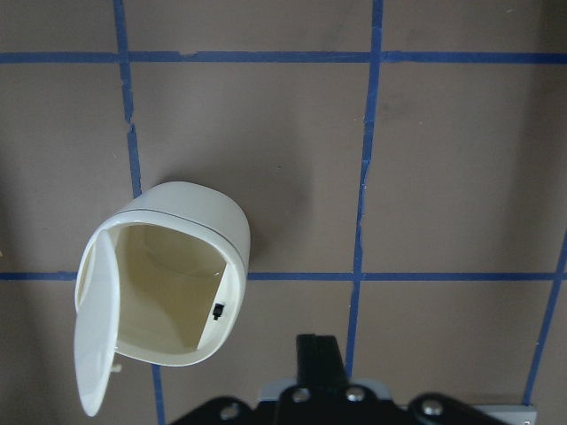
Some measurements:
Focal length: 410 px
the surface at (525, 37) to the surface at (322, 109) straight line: 20.6 centimeters
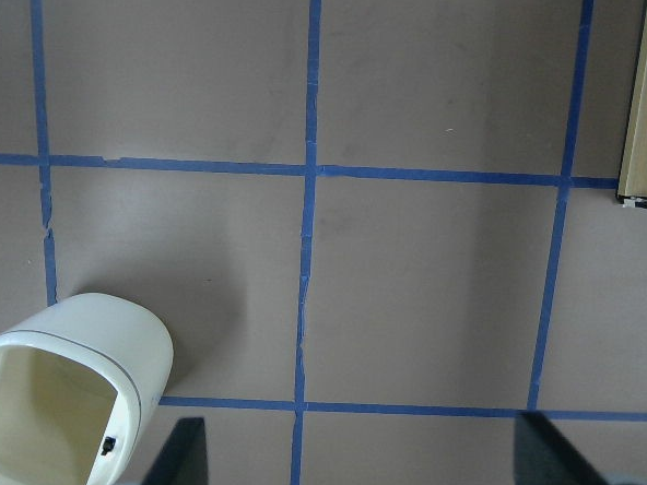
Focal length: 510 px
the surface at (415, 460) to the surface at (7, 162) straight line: 49.3 centimeters
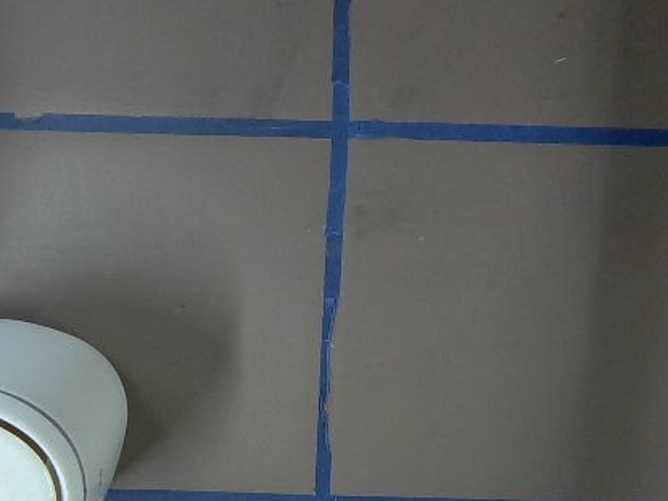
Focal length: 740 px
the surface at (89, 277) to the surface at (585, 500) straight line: 34.7 centimeters
